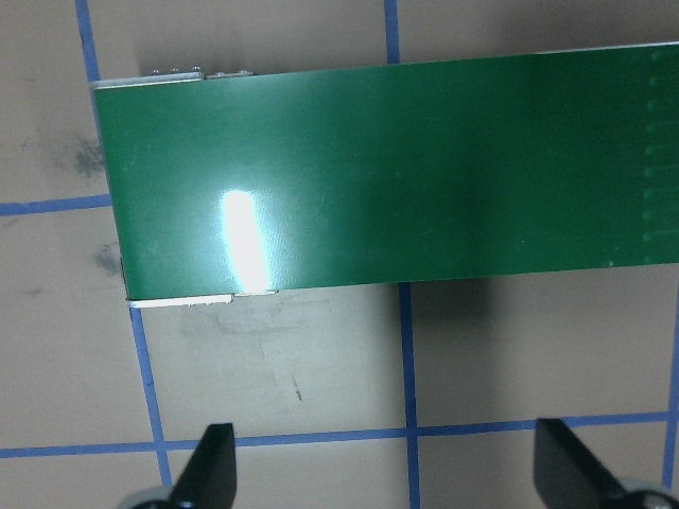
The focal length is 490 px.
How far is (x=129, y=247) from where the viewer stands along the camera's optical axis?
359 mm

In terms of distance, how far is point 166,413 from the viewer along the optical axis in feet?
1.51

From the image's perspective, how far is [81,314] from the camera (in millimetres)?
443

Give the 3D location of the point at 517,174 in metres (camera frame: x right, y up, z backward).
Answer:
(0.121, 0.056, -0.343)

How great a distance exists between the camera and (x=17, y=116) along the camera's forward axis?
40.7 centimetres

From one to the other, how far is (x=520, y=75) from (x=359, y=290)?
0.21m

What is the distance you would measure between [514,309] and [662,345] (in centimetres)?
13.9

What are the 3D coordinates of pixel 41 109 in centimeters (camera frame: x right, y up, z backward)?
(-25.1, 12.0, -40.6)

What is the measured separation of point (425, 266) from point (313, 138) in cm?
12.1

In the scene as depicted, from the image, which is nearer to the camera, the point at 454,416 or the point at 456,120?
the point at 456,120

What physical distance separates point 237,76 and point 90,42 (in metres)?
0.15

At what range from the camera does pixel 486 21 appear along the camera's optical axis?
0.38 meters

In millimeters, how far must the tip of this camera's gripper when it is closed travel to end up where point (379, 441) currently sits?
326

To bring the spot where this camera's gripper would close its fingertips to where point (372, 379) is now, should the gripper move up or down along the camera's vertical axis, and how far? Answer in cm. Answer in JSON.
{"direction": "down", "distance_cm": 5.7}

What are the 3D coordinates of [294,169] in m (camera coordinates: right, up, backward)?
(-0.035, 0.060, -0.346)

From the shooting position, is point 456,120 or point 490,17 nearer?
point 456,120

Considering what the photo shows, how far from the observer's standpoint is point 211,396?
0.46 meters

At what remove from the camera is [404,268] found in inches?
14.03

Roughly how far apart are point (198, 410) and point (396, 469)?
19.5cm

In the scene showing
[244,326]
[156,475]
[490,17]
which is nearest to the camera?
[490,17]

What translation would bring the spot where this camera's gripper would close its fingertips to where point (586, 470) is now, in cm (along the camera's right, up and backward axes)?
(4.5, 0.7, 4.5)

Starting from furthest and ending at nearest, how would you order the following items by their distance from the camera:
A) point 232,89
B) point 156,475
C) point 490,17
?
1. point 156,475
2. point 490,17
3. point 232,89

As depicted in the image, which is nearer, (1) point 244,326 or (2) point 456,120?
(2) point 456,120

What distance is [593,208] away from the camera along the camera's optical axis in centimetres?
34.8

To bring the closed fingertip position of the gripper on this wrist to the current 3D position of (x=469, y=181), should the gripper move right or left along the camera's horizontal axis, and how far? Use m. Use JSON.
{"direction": "right", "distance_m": 0.076}

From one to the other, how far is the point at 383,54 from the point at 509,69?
107 millimetres

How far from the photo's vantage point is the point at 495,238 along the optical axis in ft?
1.15
